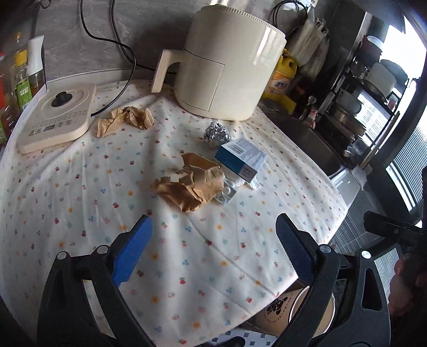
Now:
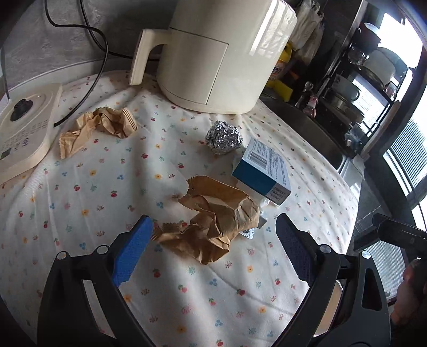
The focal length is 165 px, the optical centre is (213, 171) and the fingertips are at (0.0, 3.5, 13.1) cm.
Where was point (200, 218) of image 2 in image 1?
[185, 178]
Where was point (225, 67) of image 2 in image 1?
[223, 82]
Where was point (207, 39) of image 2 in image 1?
[209, 61]
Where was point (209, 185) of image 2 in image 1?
[195, 160]
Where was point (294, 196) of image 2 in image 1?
[273, 186]
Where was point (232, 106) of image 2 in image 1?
[230, 114]
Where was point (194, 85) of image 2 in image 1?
[200, 95]
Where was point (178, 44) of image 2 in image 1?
[189, 63]
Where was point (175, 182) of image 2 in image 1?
[175, 161]
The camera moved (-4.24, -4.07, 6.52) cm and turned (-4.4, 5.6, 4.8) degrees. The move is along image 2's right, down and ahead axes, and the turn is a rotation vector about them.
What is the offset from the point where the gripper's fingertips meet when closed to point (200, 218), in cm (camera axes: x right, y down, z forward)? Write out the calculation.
Same point in image 1: (185, 178)
Lens distortion: small
Without the rotation = (185, 178) rotated by (4.4, -5.6, -4.8) degrees = (168, 168)
Shift in y = 168 − 218 = -50 px
Pixels from centre = 168 − 171 = -3 px
Depth = (focal length × move down − pixels from centre × move ahead) / shift = (165 × (-4.07) − (-3) × 6.52) / (-50) = (-671.55 − (-19.56)) / (-50) = -651.99 / (-50) = 13.0 cm
Right of the camera = (x − centre x) × depth / focal length = (200 − 213) × 13.0 / 165 = -1.0 cm
Down from the camera = (y − centre y) × depth / focal length = (218 − 171) × 13.0 / 165 = 3.7 cm
From the fingertips = (right, down, depth) − fingertips = (-1.0, 3.7, 13.0) − (0.0, 3.5, 13.1) = (-1.0, 0.2, -0.1) cm
Would closing now pinch that exact spot? yes
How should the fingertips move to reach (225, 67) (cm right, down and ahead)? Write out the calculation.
Same point in image 1: (223, 82)
Lens distortion: too large to triangulate
Depth ≈ 21.0 cm
Right of the camera ≈ 1.9 cm
Down from the camera ≈ -15.5 cm
From the fingertips = (right, down, depth) − fingertips = (1.9, -15.5, 21.0) − (0.0, 3.5, 13.1) = (1.9, -19.0, 7.9) cm
Would closing now pinch that exact spot? no
